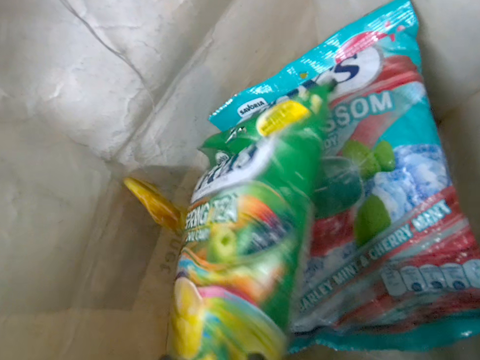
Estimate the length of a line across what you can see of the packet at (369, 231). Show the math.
Real span ≈ 15.9 cm
Opposite edges: (308, 53), (410, 349)
Span in the image = sqrt((410 - 308)^2 + (349 - 53)^2) = 313 px
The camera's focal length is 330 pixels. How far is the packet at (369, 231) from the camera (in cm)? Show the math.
Depth = focal length * real span / span in the image = 330 * 15.9 / 313 = 16.8 cm
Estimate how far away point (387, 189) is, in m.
0.157
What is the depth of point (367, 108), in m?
0.165
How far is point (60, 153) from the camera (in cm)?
17.1
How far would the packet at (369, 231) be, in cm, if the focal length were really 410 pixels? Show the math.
Depth = focal length * real span / span in the image = 410 * 15.9 / 313 = 20.8 cm
